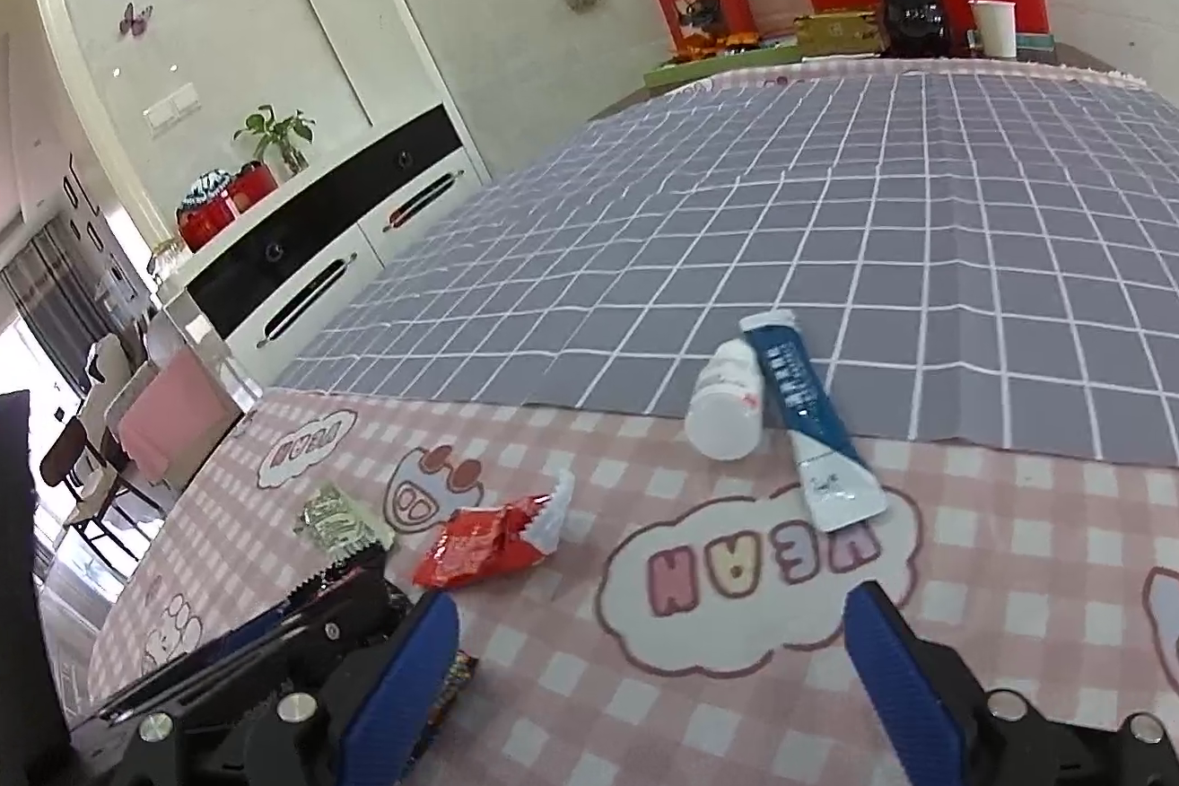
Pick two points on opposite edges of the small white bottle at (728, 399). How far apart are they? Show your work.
True span ≈ 2.2 cm
Edge pixels: (692, 398), (762, 401)
Apparent span = √((762 - 692)² + (401 - 398)²) = 70 px
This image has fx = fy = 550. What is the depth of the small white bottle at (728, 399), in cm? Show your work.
Distance from the camera = focal length · true span / apparent span = 550 · 2.2 / 70 = 17.3 cm
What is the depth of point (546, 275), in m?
0.348
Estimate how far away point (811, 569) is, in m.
0.149
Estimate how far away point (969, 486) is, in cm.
14.7
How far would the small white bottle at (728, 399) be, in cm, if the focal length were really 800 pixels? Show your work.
Distance from the camera = focal length · true span / apparent span = 800 · 2.2 / 70 = 25.1 cm
